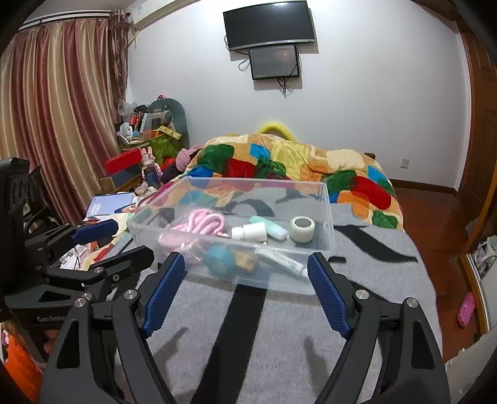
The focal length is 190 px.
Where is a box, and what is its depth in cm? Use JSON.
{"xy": [247, 263], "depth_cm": 19.5}
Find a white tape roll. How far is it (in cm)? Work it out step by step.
Location: (303, 226)
Edges: (290, 227), (314, 231)
Size in pixels = √((314 - 290)² + (231 - 227)²) = 24 px
Physical size ≈ 3.6 cm
Depth = focal length × physical size / size in pixels = 190 × 3.6 / 24 = 28.5 cm
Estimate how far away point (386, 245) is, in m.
0.237
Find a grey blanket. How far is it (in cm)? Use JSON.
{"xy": [295, 348], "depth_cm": 14.2}
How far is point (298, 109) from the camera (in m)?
1.466
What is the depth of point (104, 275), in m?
0.095
